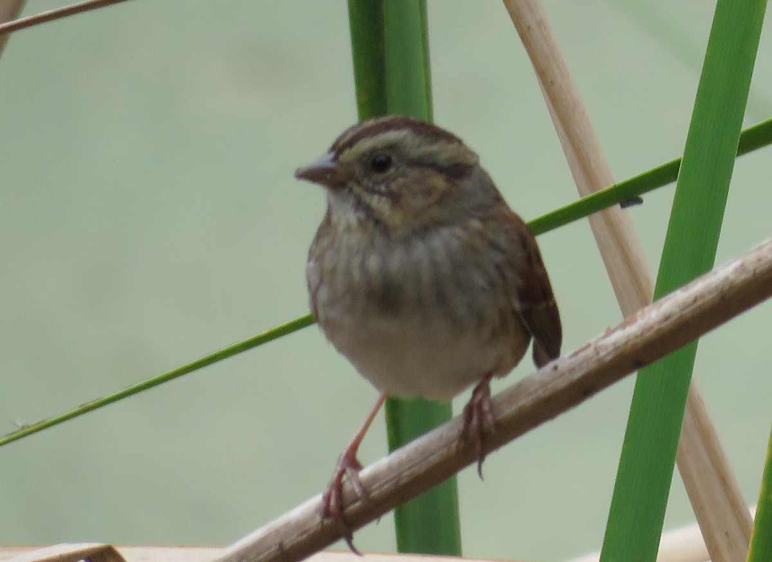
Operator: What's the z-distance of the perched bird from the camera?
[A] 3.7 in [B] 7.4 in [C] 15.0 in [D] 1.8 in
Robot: [C]
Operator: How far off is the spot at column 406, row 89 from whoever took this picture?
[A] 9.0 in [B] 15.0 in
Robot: [B]
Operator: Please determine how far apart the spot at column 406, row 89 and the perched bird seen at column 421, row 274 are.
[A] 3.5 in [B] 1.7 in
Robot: [B]
